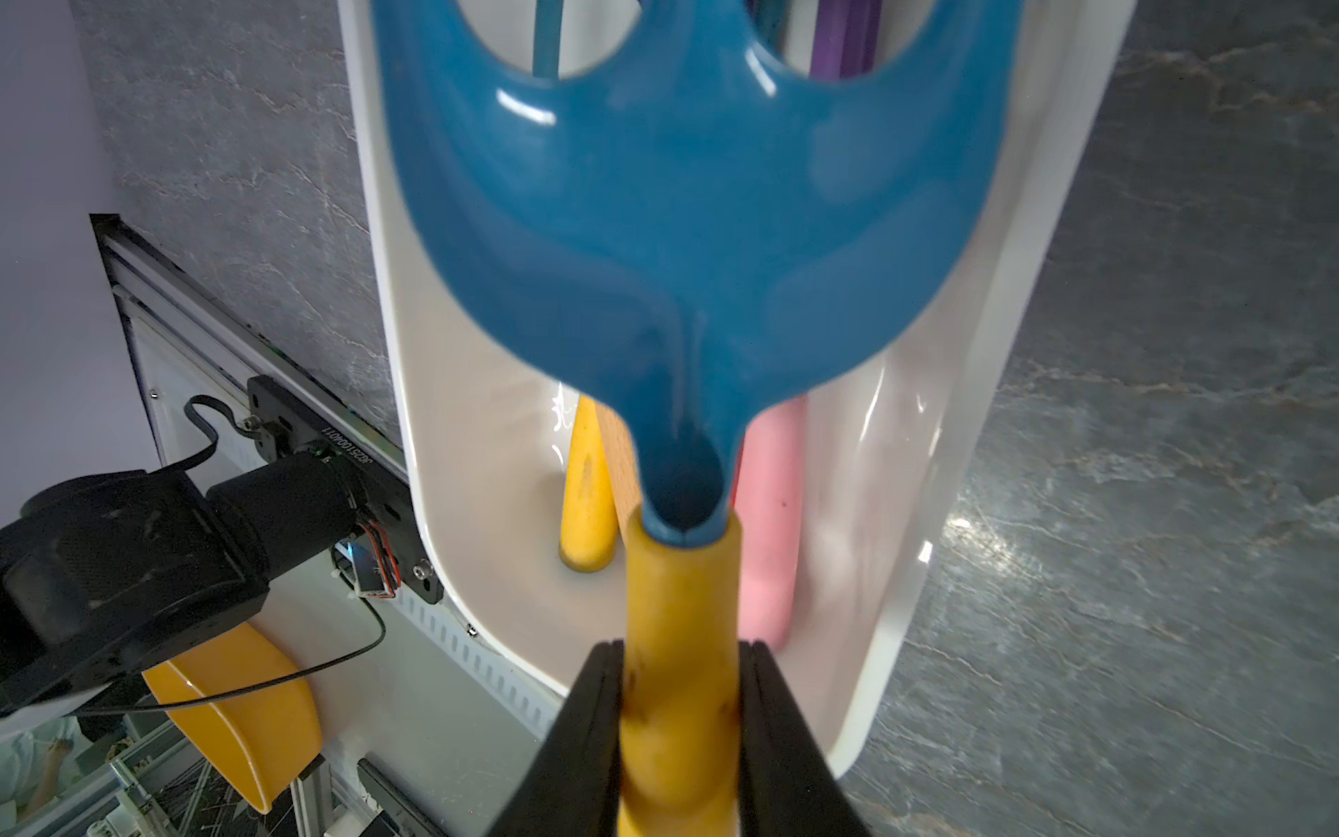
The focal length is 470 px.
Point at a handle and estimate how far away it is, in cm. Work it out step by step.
Location: (681, 652)
Edges: (624, 672), (739, 673)
Apparent size = sqrt((739 - 624)^2 + (673 - 672)^2) = 115 px
Physical size: about 1.8 cm
Depth = focal length * physical size / apparent size = 470 * 1.8 / 115 = 7.4 cm
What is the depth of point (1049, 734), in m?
0.16
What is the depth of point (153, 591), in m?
0.22
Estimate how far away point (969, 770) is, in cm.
18.2
